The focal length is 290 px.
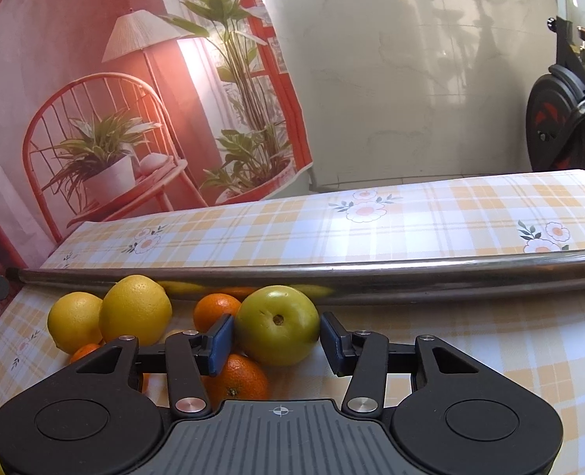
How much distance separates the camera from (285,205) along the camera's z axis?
0.325 meters

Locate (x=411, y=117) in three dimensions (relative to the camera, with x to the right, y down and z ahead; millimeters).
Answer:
(497, -503, 1076)

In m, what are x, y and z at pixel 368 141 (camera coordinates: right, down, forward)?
(0.325, -0.413, 1.177)

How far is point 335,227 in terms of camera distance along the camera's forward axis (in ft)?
0.872

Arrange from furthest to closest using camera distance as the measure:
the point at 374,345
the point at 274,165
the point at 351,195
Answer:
the point at 274,165, the point at 351,195, the point at 374,345

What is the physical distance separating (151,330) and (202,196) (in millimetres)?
715

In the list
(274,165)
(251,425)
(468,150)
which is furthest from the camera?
(468,150)

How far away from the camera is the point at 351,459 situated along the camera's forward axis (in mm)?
41

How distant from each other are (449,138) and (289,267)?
1.210 meters

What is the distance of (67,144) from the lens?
51.9 cm

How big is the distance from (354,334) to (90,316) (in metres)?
0.217

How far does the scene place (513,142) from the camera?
98.1 cm

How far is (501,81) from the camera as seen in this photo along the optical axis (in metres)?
0.848

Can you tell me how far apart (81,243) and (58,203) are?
240mm

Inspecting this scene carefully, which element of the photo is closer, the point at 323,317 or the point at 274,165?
the point at 323,317

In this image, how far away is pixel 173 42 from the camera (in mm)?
629

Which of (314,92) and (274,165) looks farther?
(314,92)

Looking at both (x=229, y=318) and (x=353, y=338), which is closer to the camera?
(x=353, y=338)

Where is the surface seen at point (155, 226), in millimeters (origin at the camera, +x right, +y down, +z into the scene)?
(-194, -18, 382)

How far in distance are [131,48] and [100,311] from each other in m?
0.719

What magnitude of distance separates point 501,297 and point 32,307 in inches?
21.55

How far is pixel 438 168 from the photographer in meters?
1.175

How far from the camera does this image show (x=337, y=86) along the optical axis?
106.0 cm
